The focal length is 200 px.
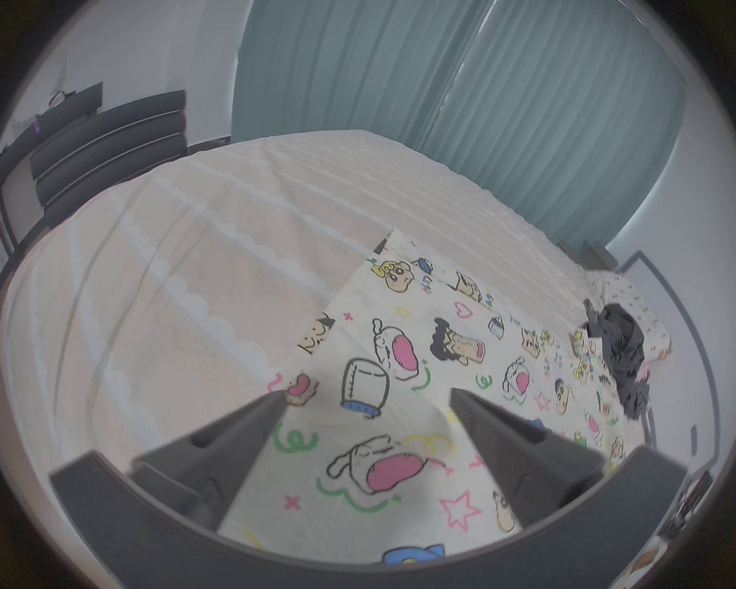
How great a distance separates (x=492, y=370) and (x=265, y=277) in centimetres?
21.4

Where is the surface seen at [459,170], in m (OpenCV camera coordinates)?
(0.580, -0.775, 1.051)

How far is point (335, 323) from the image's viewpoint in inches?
5.59

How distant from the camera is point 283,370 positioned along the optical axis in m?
0.111

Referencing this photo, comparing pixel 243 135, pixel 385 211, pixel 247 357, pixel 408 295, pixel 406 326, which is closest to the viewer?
pixel 247 357

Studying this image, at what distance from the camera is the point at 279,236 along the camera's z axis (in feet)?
0.606

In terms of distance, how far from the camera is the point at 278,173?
0.892ft

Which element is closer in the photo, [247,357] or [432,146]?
[247,357]

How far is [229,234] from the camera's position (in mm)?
165

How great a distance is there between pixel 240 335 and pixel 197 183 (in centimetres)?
25.4

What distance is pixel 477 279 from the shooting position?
250mm

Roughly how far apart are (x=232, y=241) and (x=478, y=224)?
49.4 cm

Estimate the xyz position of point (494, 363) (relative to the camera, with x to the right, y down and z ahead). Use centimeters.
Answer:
(12.1, 6.5, 16.3)

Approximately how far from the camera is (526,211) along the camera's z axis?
3.453 feet

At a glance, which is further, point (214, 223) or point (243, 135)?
point (243, 135)

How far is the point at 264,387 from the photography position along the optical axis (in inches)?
4.02

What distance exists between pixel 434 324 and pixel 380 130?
53.95 inches

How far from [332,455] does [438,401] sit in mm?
80

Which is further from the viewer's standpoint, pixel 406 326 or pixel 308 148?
pixel 308 148

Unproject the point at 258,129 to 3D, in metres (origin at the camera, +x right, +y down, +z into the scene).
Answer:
(-0.927, -1.429, 1.267)

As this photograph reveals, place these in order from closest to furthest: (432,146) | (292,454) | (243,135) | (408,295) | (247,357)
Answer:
(292,454)
(247,357)
(408,295)
(432,146)
(243,135)

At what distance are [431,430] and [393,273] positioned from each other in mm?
141

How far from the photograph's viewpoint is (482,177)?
1026mm
